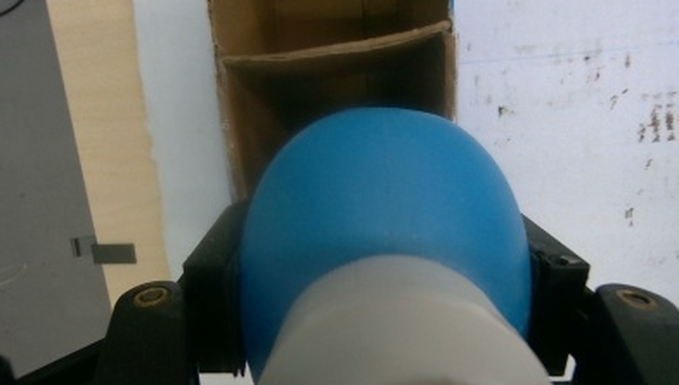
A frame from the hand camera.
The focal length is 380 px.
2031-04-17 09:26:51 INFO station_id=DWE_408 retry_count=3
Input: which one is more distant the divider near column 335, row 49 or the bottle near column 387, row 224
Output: The divider.
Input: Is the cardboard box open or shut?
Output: It is open
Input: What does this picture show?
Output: A robot gripper holds a blue and white rounded object in front of an open cardboard box with compartments.
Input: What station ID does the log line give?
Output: DWE_408
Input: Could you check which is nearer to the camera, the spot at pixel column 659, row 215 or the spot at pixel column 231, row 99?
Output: The spot at pixel column 231, row 99.
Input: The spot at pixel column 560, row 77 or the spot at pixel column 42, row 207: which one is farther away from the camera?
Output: The spot at pixel column 42, row 207.
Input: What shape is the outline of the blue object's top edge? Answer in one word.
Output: Rounded
